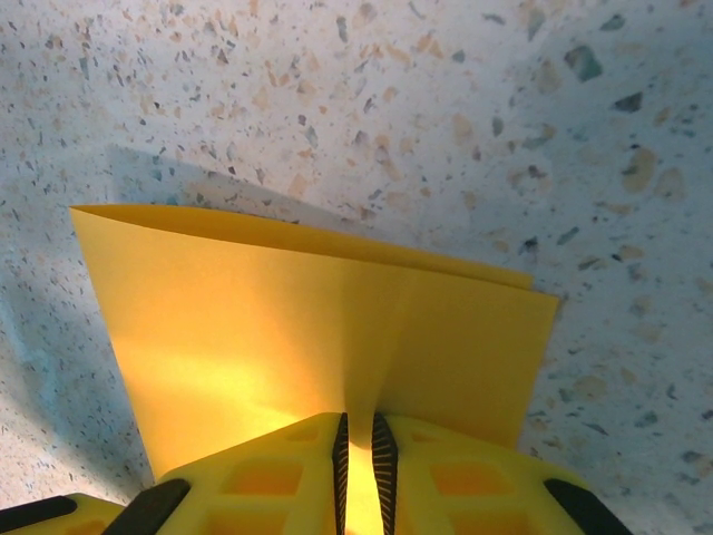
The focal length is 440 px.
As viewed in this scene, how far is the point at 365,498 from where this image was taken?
0.10 metres

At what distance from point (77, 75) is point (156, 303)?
0.181 feet

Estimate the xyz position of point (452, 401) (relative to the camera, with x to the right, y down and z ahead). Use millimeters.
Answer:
(17, 24, 80)

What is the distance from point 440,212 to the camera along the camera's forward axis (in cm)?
7.1

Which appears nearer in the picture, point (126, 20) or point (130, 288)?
point (126, 20)

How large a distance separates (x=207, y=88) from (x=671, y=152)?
0.253ft

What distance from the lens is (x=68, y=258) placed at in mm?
125

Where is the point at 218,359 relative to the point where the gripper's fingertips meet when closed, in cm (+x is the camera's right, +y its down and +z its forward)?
(-3.5, -1.4, 1.1)

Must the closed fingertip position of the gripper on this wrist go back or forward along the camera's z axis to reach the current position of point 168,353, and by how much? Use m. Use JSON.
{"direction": "forward", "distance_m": 0.019}

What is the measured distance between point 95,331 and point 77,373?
0.03 metres

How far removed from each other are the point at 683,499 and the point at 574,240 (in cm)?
4.5

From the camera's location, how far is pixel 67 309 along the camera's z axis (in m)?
0.14

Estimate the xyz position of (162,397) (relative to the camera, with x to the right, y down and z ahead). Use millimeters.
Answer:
(-55, 35, 121)

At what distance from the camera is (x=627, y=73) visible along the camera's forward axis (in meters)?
0.05

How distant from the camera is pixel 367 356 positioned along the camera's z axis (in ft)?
0.28

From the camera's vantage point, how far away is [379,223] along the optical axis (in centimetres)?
7.6

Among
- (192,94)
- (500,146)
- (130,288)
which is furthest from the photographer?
(130,288)

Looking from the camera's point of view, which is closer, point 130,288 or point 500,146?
point 500,146

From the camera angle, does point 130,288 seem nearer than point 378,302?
No

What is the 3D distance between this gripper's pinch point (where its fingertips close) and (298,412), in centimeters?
1.6

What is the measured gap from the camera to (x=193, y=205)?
9.6 centimetres

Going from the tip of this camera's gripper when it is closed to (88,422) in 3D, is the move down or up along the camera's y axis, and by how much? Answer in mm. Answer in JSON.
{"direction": "down", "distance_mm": 19}

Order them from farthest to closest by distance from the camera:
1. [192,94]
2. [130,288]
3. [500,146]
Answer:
[130,288]
[192,94]
[500,146]

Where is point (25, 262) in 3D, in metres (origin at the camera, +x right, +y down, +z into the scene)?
(-0.106, -0.003, 0.137)

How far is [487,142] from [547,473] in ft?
0.16

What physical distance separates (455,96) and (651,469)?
66 millimetres

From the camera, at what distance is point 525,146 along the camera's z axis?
6.2cm
